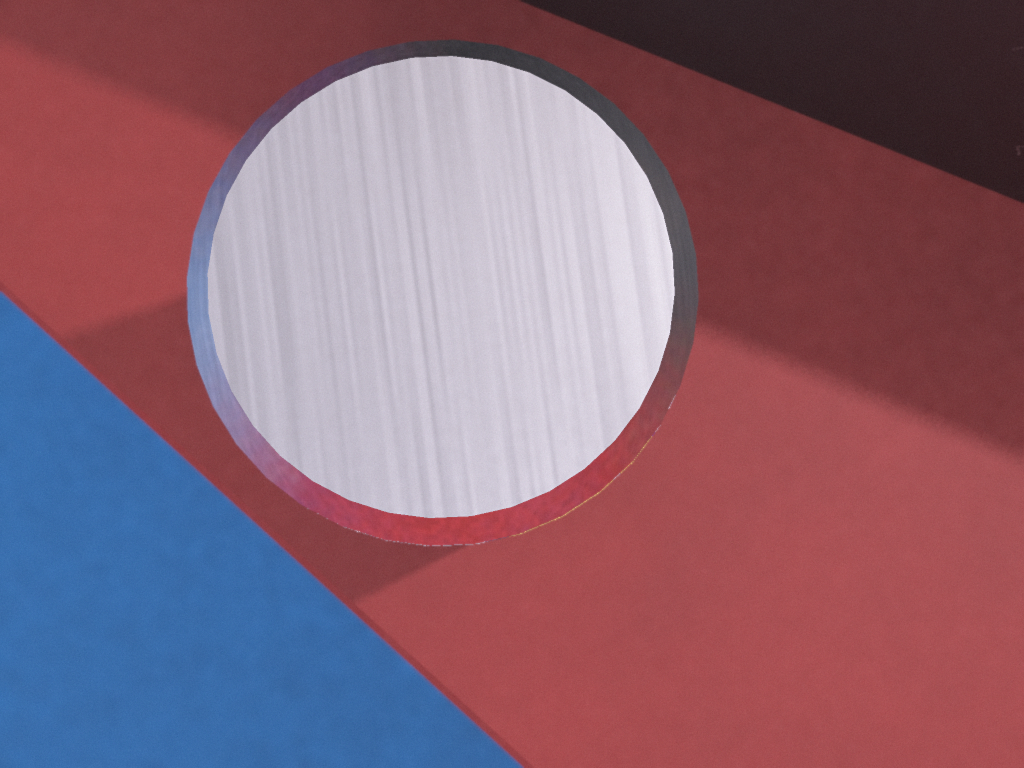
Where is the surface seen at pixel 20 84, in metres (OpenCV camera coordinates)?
(-0.117, -0.071, 0.284)

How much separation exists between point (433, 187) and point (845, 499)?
148 mm

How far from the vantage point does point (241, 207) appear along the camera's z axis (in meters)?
0.17

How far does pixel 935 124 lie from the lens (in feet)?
0.85

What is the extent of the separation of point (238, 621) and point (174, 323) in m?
0.83

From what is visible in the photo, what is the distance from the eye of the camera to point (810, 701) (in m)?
0.27

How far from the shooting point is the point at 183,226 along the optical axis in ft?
0.92

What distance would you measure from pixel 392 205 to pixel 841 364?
0.14 meters

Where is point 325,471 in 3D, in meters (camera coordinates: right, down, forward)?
(-0.026, 0.012, 0.166)

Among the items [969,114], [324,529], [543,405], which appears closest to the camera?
[543,405]

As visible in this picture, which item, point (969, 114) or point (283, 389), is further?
point (969, 114)

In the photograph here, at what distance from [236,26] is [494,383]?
0.16 meters

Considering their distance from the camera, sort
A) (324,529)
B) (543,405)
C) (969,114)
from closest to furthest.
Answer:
(543,405)
(969,114)
(324,529)

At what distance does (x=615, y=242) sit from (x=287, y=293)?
0.05 m

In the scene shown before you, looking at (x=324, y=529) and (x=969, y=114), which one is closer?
(x=969, y=114)

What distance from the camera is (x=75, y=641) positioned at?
3.472 ft

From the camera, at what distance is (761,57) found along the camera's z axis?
0.26 meters

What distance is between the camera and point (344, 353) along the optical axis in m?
0.17

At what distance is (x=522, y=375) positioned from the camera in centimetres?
16.7

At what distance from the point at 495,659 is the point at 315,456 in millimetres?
121

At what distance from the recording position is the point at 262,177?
169 mm

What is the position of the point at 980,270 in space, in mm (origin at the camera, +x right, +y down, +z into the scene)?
(110, -27, 279)

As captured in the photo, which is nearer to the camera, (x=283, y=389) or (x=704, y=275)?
(x=283, y=389)
